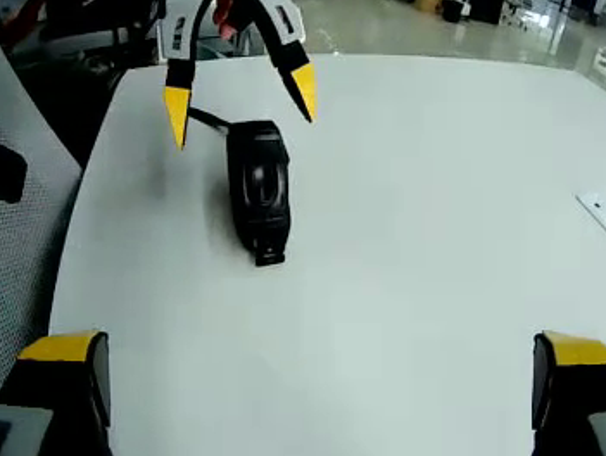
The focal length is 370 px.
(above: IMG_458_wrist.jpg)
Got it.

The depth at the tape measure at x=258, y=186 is 0.262 meters.
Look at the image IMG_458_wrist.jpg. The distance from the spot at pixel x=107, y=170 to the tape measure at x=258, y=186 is 0.205 meters.
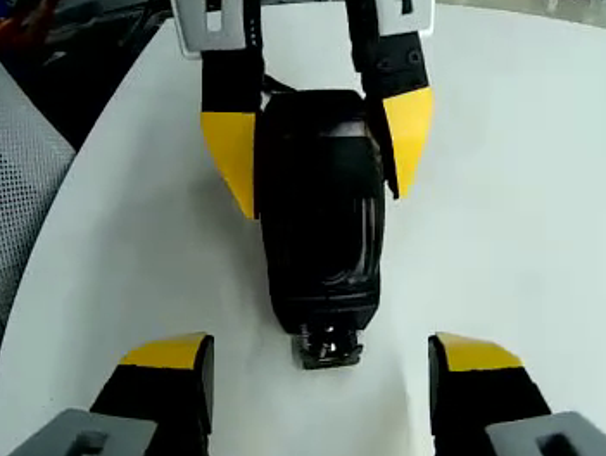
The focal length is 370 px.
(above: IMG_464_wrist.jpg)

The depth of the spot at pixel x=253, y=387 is 0.147 meters.
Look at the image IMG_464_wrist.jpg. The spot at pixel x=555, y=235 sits 0.183 meters from the camera.
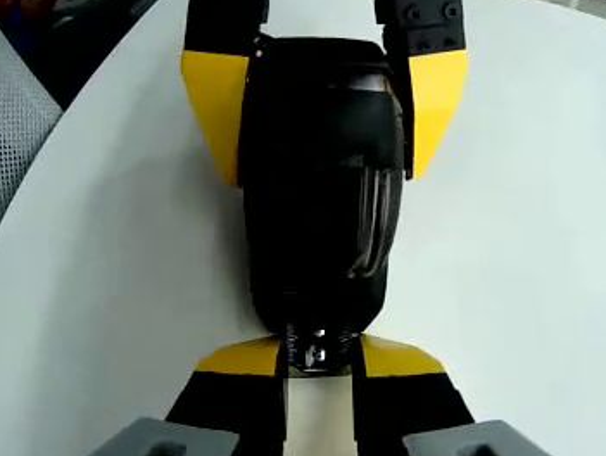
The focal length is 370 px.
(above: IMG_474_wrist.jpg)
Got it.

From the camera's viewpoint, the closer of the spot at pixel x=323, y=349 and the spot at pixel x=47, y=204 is the spot at pixel x=323, y=349.
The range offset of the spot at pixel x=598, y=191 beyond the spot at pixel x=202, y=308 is 0.030 meters.
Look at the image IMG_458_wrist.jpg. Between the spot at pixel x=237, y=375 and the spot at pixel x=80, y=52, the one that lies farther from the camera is the spot at pixel x=80, y=52.
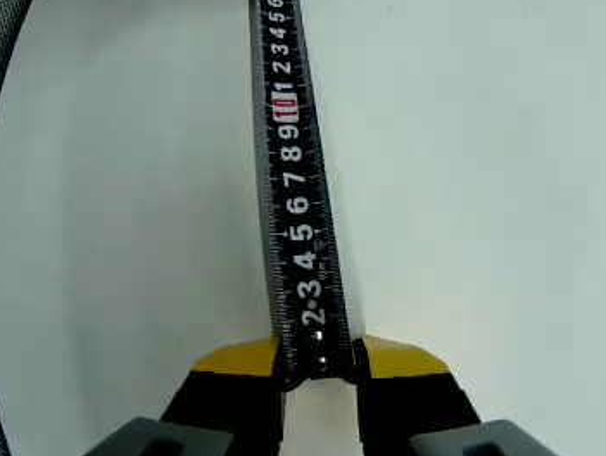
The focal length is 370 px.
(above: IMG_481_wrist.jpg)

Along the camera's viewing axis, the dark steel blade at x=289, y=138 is 0.130 meters out.
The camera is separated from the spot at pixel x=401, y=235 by 0.139 meters.
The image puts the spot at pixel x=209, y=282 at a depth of 0.140 meters.
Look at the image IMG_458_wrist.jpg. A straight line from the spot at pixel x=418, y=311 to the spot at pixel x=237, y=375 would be 0.141 meters long.
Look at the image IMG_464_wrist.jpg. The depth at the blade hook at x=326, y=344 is 0.142 meters.
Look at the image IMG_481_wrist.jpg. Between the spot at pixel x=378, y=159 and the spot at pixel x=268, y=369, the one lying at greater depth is the spot at pixel x=378, y=159.
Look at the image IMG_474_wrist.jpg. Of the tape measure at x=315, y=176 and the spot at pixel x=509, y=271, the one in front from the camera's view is the tape measure at x=315, y=176.
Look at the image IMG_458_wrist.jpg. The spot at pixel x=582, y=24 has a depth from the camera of 3.842 meters.
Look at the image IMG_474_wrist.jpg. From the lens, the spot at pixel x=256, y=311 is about 0.142 meters away.
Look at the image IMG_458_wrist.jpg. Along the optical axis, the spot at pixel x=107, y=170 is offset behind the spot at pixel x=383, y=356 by 0.114 meters.
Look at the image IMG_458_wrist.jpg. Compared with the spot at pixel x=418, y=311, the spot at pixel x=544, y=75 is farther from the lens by 0.446 meters.
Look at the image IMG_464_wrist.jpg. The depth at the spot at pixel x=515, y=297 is 0.164 meters.
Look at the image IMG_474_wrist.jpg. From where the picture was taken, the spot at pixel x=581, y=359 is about 0.120 meters away.
